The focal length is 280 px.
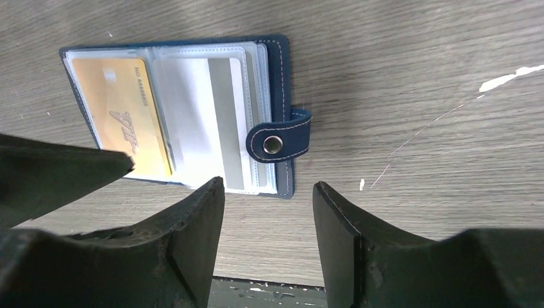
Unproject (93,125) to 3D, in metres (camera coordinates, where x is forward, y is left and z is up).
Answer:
(0.202, 0.132, 0.022)

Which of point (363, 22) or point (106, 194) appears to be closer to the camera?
point (363, 22)

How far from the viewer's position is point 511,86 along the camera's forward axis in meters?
0.127

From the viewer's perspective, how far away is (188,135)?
0.598ft

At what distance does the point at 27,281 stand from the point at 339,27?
0.474 ft

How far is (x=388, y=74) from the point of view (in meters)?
0.140

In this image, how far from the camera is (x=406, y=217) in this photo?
17.3cm

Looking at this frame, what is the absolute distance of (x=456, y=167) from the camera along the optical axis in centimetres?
15.1

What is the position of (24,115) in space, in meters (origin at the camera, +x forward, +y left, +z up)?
(0.237, 0.215, 0.034)

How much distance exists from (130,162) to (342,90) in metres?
0.132

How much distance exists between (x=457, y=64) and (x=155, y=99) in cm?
16.9

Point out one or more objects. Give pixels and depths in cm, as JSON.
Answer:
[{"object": "orange card", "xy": [125, 109], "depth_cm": 18.5}, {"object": "white card", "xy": [199, 109], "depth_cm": 17.1}]

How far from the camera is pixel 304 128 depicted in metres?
0.149

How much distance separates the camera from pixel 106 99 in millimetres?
186

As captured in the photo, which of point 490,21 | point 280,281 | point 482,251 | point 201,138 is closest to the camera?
point 482,251

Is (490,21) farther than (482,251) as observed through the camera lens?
Yes

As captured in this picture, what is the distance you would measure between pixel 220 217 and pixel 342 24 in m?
0.112

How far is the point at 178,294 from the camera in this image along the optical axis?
78 mm
